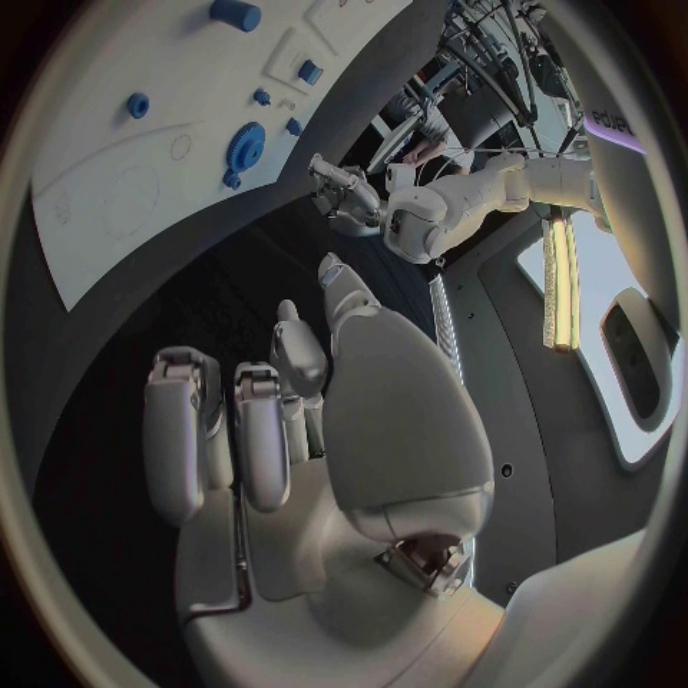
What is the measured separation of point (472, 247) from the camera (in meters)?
2.173

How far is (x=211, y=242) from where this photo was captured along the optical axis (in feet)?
1.014

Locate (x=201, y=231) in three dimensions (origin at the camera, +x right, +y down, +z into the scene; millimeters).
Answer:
(-232, -152, 257)

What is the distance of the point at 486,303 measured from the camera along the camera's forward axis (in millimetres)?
1601

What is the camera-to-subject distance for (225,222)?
31.0cm

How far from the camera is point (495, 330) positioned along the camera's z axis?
4.571ft

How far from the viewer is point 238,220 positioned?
346mm

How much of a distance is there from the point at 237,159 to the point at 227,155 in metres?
0.015

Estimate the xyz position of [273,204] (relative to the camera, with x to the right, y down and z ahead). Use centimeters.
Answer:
(-17.0, -29.0, 43.7)

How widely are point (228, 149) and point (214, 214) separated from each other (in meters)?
0.118

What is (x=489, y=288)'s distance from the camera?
1.644m

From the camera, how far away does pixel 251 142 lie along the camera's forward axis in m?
0.178

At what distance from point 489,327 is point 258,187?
1.921 meters

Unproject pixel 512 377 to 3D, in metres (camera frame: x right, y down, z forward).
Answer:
(1.298, 0.203, 1.090)

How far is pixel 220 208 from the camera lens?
26.4 cm
